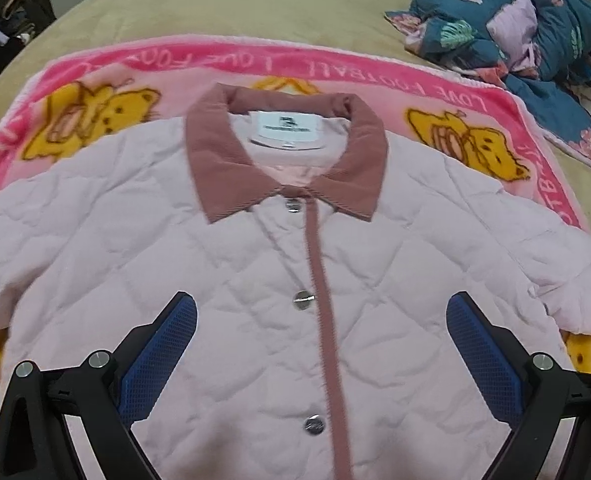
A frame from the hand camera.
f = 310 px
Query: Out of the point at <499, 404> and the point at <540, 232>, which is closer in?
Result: point at <499, 404>
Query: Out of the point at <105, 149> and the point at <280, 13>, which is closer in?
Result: point at <105, 149>
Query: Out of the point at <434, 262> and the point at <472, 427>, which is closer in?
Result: point at <472, 427>
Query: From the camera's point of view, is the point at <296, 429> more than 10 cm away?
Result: Yes
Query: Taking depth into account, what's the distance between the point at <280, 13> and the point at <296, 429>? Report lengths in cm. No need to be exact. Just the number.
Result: 90
